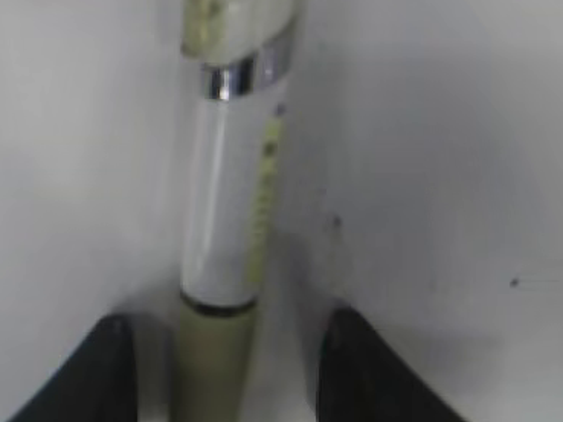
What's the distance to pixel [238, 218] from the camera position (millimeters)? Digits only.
99
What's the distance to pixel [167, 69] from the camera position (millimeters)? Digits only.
100
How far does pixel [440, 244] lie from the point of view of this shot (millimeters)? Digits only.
112
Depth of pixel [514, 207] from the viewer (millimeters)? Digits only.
109
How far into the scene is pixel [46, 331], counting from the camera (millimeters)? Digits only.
117
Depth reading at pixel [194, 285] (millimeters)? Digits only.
104
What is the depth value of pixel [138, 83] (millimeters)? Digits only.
100
